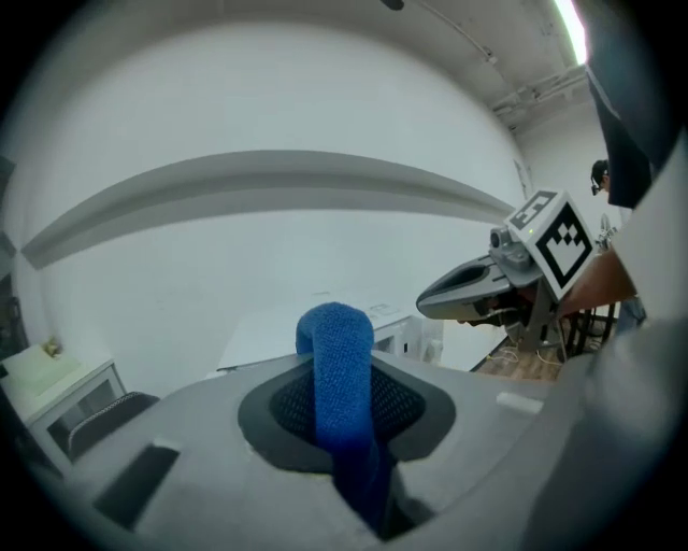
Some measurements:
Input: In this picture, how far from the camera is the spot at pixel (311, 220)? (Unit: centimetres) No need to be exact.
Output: 63 centimetres
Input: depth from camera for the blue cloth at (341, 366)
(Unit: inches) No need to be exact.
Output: 3 inches
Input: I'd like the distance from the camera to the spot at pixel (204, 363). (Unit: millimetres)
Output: 508 millimetres
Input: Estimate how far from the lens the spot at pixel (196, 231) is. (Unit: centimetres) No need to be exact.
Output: 49 centimetres
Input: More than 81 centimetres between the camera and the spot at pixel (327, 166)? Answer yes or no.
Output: No
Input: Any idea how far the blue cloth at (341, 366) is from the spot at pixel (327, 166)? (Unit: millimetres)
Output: 680 millimetres
